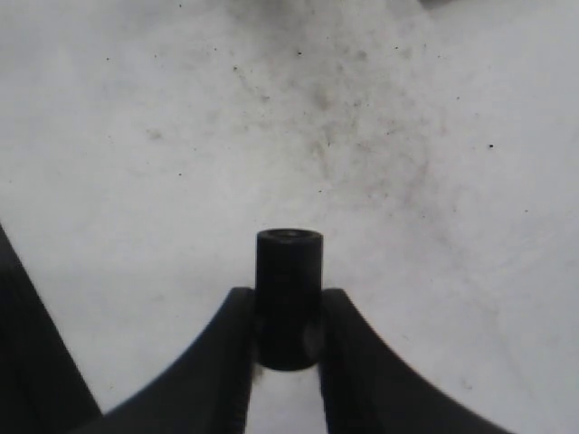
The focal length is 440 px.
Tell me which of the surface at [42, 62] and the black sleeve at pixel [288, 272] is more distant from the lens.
The surface at [42, 62] is farther.
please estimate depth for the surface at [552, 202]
Estimated at 39.3 cm.
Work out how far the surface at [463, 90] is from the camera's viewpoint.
Somewhere near 38.6 cm.
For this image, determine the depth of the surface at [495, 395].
Looks like 36.8 cm.
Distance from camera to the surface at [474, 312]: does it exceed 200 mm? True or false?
True
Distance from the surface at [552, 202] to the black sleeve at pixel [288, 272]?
The distance is about 36.5 cm.
